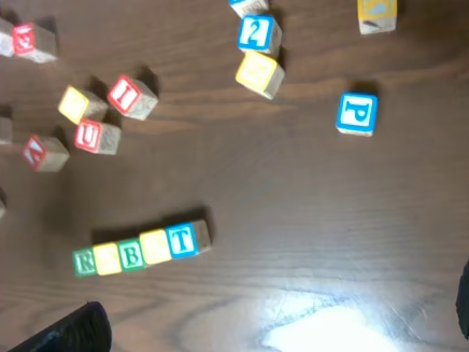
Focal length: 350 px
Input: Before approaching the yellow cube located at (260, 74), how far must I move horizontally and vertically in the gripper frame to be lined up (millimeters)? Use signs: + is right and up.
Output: (-15, 37)
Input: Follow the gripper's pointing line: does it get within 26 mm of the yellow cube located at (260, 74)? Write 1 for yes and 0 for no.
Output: 0
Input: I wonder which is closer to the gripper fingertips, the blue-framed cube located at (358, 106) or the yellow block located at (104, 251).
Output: blue-framed cube
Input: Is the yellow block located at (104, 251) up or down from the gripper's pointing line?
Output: down
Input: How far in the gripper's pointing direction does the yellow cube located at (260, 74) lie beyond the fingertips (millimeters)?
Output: 252
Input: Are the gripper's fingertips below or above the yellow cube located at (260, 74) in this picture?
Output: below
